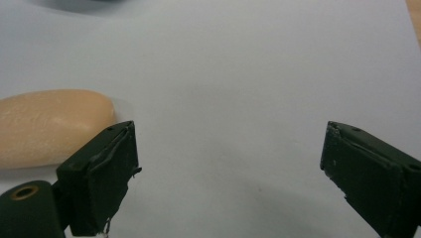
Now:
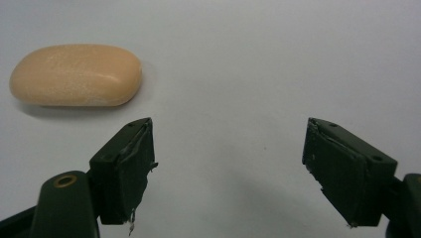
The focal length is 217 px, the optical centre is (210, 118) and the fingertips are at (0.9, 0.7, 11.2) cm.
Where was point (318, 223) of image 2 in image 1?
out of view
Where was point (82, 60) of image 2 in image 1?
[44, 112]
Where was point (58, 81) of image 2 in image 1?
[15, 141]
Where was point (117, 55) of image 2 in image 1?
[85, 100]
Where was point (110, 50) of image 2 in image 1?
[77, 95]
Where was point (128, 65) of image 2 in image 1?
[98, 111]
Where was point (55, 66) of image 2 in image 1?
[11, 123]
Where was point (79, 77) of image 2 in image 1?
[41, 134]
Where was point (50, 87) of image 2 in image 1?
[6, 150]
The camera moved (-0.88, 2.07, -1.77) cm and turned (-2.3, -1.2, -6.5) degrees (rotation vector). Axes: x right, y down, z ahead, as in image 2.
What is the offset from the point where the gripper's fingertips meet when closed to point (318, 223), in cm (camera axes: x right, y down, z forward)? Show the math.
Same point in image 1: out of view, so can't triangulate
Depth by eye ≈ 12.8 cm
Right of the camera ≈ 6.5 cm
Down from the camera ≈ 6.3 cm
Offset = (right, down, depth) - fingertips = (6.5, 6.3, 12.8) - (0.9, 0.7, 11.2) = (5.6, 5.6, 1.6) cm
Would the fingertips close on that exact spot? no
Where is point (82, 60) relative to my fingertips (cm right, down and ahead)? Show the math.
Same point in image 1: (44, 112)
Lens distortion: small
With the camera's turn undone = (44, 112) rotated by (2.3, 1.2, 6.5) degrees = (53, 85)
Disparity in x = 53 - 82 = -29 px
Pixels from centre = 53 - 210 = -157 px
Depth = (focal length · move right - pixels from centre · move ahead) / disparity = (217 · (-0.88) - (-157) · (-1.77)) / (-29) = (-190.96 - 277.89) / (-29) = -468.85 / (-29) = 16.2 cm
Right of the camera = (x - centre x) · depth / focal length = (82 - 210) · 16.2 / 217 = -9.6 cm
Down from the camera = (y - centre y) · depth / focal length = (60 - 118) · 16.2 / 217 = -4.3 cm
Offset = (right, down, depth) - fingertips = (-9.6, -4.3, 16.2) - (0.9, 0.7, 11.2) = (-10.5, -5.0, 5.0) cm
Would the fingertips close on that exact spot? no
